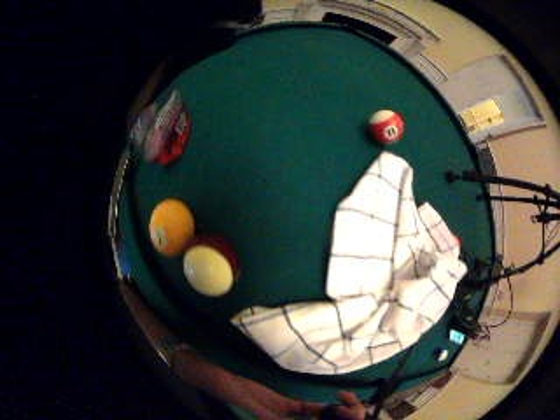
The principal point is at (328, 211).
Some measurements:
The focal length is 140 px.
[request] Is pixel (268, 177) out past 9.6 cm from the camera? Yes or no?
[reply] yes
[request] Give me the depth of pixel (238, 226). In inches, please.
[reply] That's 6.0 in.
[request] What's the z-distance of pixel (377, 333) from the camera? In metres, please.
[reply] It's about 0.158 m away.
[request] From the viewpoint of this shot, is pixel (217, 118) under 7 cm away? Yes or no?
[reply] no
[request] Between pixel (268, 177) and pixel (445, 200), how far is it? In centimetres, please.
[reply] Looks like 41.3 cm.
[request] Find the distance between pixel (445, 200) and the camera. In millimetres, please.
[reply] Its depth is about 300 mm.
